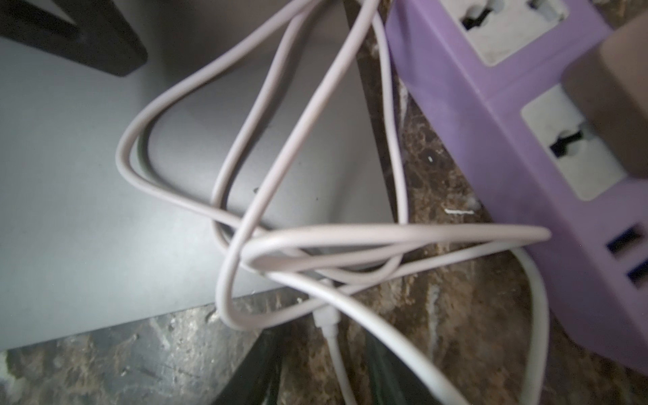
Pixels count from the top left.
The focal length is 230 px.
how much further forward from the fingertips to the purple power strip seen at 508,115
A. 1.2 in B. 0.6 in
B

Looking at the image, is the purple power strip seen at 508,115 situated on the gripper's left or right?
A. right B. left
A

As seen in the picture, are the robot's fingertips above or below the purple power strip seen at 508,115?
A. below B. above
A

